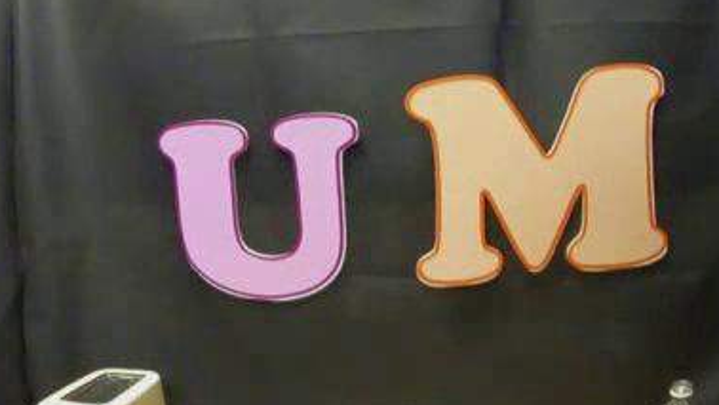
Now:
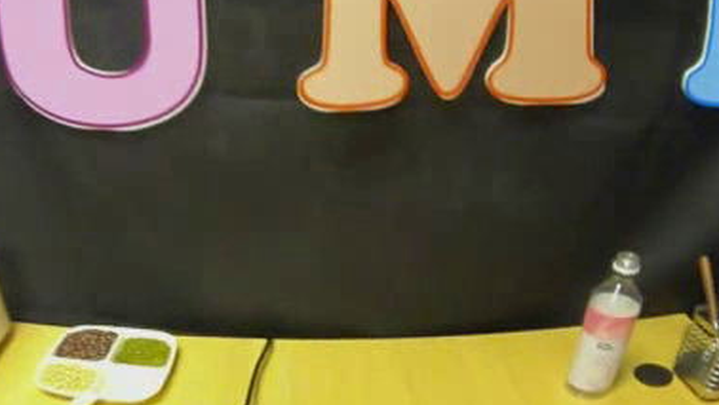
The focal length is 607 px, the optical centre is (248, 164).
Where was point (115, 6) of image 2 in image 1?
[272, 203]
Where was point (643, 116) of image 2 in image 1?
[703, 267]
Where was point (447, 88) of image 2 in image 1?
[535, 263]
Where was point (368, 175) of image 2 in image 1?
[474, 332]
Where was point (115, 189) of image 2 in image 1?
[271, 342]
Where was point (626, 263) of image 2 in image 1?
[681, 388]
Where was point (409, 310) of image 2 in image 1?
out of view
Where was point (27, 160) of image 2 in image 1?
[198, 320]
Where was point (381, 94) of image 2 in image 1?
[482, 271]
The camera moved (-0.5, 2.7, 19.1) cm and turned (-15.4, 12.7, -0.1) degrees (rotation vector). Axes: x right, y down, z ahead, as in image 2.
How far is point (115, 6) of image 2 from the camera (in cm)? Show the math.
Match in image 1: (272, 203)
Lens distortion: too large to triangulate
Depth ≈ 64.9 cm
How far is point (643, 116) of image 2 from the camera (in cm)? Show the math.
Match in image 1: (703, 267)
Lens distortion: too large to triangulate
Depth ≈ 62.7 cm
